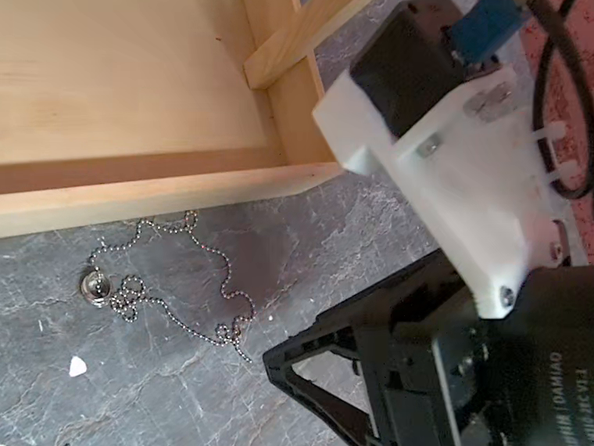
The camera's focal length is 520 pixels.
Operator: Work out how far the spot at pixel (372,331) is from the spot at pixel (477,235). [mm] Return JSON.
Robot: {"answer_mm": 41}
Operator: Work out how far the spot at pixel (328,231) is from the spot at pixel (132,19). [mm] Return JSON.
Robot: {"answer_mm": 175}
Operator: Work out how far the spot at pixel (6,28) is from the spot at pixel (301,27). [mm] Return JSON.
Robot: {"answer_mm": 159}
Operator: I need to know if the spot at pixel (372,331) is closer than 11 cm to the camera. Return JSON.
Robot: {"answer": false}
